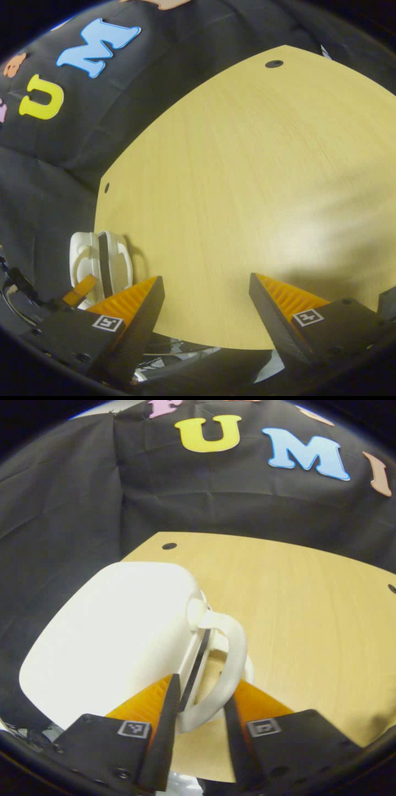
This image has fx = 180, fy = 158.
**what is distance of the surface at (x=55, y=169) to the camera
[inches]**
Roughly 35 in

**How far does the light wooden tabletop at (x=279, y=192) sit from the surface at (x=105, y=205), in inches?**
Roughly 28 in

**I wonder if the light wooden tabletop at (x=279, y=192) is further away from the camera than the surface at (x=296, y=234). Answer yes or no.**
Yes

**which is nearer, the surface at (x=194, y=115) or the surface at (x=105, y=205)**
The surface at (x=194, y=115)

**I'm trying to figure out if the surface at (x=226, y=248) or the surface at (x=343, y=151) is closer to the camera. Which?**
The surface at (x=343, y=151)

**Distance of the surface at (x=244, y=222) from the lens, in inches?**
Roughly 10 in

